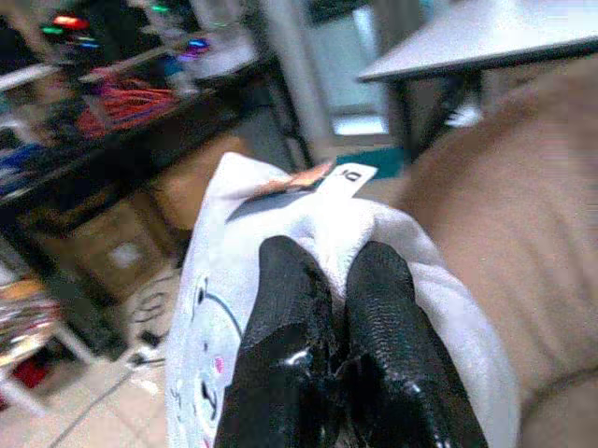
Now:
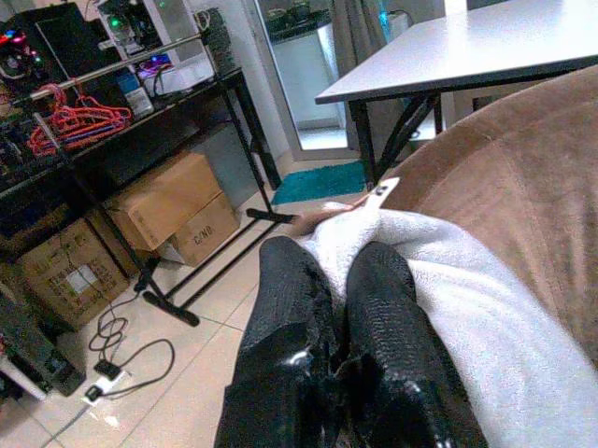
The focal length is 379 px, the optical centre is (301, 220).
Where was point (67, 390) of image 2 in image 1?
[113, 356]
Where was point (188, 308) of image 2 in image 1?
hidden
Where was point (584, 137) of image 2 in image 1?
out of view
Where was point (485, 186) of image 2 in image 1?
[531, 160]
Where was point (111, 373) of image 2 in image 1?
[151, 343]
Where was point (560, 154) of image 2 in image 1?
out of view
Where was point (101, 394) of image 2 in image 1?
[143, 361]
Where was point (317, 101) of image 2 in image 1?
[356, 80]
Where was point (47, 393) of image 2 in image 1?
[95, 358]
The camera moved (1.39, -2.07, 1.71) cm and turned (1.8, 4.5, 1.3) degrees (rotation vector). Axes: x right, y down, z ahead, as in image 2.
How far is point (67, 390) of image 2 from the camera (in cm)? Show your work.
In image 1: (113, 356)
Lens distortion: small
Corrected for the turn = (113, 356) rotated by (-1.8, -4.5, -1.3) degrees = (75, 381)
Shift in y = 381 - 390 = -9 px, too small to triangulate
Estimated depth ≈ 126.5 cm
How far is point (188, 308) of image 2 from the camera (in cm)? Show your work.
In image 1: hidden, so can't triangulate
Estimated depth ≈ 144.4 cm
